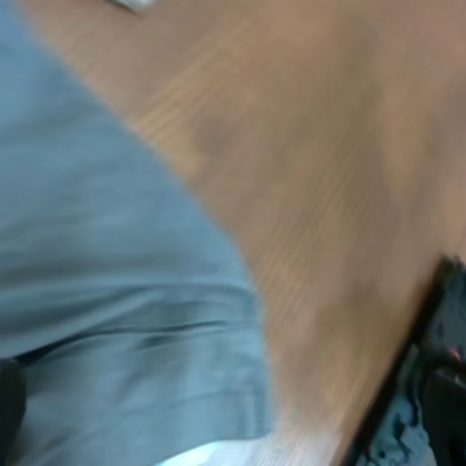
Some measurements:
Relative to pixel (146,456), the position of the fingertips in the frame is higher.
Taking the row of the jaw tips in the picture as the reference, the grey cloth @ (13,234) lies above it.
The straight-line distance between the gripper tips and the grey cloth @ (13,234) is 10.0 in.
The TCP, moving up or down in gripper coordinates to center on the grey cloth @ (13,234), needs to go 2.3 in down.
